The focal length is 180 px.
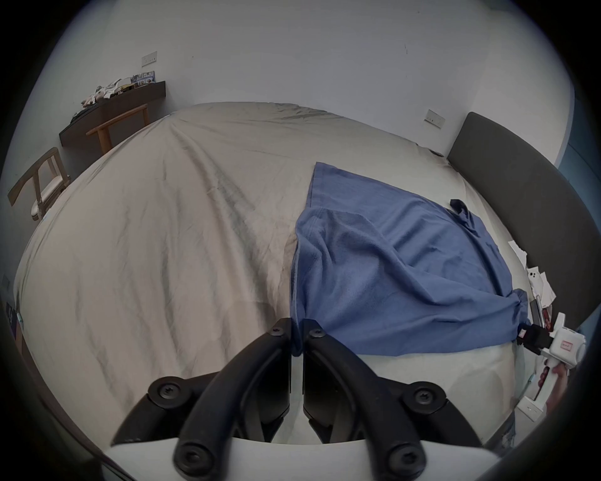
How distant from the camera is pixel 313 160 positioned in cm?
40.5

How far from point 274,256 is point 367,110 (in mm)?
1227

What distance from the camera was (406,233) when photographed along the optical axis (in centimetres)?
27.6

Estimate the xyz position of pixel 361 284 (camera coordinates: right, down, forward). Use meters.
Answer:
(0.070, 0.050, 0.196)

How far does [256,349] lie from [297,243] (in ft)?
0.55

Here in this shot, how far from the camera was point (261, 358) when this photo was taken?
0.06m

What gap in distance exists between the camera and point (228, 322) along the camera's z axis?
15.3 cm

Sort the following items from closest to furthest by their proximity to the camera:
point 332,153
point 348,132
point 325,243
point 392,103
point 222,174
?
point 325,243 < point 222,174 < point 332,153 < point 348,132 < point 392,103

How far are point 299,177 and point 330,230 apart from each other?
14.9 centimetres

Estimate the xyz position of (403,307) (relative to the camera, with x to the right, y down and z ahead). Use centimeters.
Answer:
(12.7, 8.2, 19.0)

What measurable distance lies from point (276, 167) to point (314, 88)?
3.127 ft

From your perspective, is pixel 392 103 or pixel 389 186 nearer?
pixel 389 186

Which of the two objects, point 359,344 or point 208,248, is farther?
point 208,248

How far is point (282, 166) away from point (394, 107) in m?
1.12

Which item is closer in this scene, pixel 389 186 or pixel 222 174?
pixel 222 174

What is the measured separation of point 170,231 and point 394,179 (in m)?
0.53

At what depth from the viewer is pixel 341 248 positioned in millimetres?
232

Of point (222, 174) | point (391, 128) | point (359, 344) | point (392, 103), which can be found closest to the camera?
point (359, 344)

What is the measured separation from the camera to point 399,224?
29.4 cm

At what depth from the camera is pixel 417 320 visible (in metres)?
0.18

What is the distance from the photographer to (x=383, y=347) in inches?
6.22

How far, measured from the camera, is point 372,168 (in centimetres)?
44.9

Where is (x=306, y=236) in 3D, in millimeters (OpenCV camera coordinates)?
(7, -6, 236)
